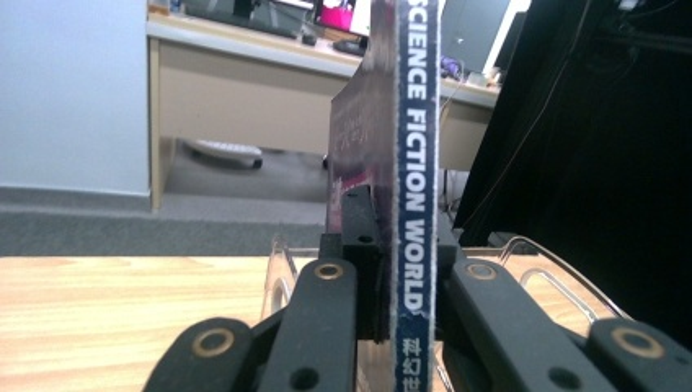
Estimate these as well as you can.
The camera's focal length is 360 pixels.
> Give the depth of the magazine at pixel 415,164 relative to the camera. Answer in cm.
6.5 centimeters
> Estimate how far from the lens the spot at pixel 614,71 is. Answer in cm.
130.8 centimeters
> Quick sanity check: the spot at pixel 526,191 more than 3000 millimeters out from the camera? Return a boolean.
False
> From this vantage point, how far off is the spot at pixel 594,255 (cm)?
137.0 centimeters
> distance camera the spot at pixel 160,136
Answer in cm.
134.8 centimeters
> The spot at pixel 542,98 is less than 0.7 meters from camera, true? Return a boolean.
False
